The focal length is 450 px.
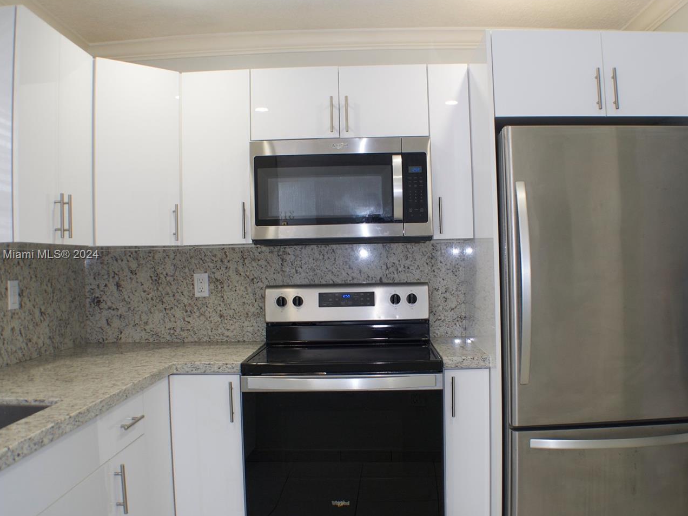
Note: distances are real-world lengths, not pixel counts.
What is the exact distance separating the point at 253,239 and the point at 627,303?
1437 millimetres

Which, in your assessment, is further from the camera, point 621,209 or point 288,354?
point 288,354

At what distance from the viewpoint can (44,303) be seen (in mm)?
2048

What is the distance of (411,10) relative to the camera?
2056 mm

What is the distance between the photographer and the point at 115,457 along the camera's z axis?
55.8 inches

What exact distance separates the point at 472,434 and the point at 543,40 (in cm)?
152

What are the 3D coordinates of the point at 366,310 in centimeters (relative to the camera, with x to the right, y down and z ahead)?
(11, 24, 207)

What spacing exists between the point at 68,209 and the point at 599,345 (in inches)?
76.4

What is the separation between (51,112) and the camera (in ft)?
5.22

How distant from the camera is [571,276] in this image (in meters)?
1.55

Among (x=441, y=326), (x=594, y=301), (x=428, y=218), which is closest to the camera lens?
(x=594, y=301)

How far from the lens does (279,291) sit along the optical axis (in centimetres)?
210

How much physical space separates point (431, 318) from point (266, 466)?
101 centimetres

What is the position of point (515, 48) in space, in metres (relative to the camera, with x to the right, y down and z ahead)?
(0.64, -0.78, 1.67)

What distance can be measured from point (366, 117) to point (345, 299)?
0.81 metres

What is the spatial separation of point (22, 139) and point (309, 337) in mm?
1293

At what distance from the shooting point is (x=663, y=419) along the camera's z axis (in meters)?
1.60

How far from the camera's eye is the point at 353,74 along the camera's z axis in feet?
6.41

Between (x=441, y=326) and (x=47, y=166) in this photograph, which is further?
(x=441, y=326)

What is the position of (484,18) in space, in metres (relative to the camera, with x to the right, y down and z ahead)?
(0.67, -1.14, 2.14)

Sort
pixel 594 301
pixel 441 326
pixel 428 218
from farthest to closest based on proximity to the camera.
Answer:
1. pixel 441 326
2. pixel 428 218
3. pixel 594 301

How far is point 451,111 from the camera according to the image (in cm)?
193

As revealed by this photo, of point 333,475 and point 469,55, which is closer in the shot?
point 333,475
